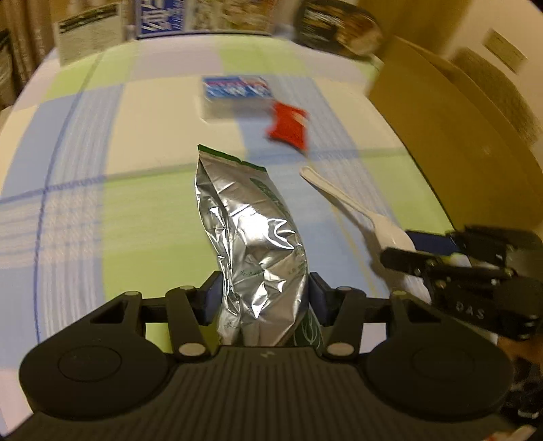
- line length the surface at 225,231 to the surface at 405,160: 11 inches
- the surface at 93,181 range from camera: 8 inches
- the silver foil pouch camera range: 5 inches
